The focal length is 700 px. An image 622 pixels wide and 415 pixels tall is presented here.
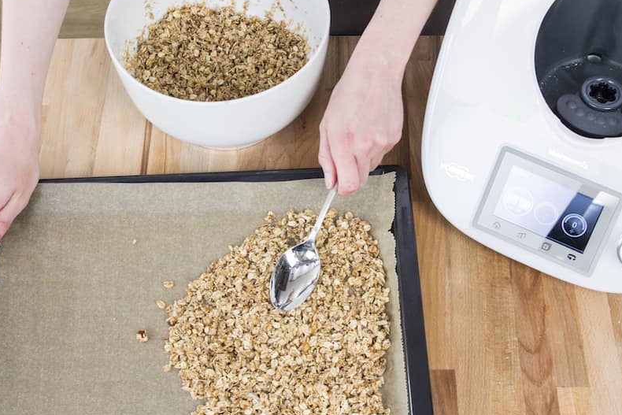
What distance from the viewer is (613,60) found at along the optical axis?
34.2 inches

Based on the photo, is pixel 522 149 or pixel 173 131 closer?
pixel 522 149

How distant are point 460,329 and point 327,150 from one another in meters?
0.29

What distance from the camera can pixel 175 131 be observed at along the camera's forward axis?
96 cm

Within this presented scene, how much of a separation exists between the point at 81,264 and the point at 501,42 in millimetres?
606

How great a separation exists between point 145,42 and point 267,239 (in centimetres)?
36

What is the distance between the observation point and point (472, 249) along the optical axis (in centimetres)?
96

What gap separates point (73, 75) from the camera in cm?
112

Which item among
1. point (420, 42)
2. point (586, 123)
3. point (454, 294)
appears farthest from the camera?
point (420, 42)

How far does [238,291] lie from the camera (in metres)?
0.93

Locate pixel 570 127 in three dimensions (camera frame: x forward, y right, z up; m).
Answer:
(0.80, 0.30, 0.09)

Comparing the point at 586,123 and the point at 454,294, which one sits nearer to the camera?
the point at 586,123

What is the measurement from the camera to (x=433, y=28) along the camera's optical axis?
4.15 ft

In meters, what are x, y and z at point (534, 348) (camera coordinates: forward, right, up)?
(0.89, 0.29, -0.18)

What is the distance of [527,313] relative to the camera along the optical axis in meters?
0.91

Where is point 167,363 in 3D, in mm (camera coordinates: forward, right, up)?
(887, -181, -197)

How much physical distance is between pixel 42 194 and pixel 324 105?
1.41 ft

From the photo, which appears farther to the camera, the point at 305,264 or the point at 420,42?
the point at 420,42

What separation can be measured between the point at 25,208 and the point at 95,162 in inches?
5.0

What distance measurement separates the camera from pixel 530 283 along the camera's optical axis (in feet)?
3.05

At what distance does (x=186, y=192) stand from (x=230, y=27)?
27 centimetres

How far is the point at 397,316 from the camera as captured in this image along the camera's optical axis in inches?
35.0

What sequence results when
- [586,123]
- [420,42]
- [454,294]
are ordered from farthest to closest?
[420,42] → [454,294] → [586,123]
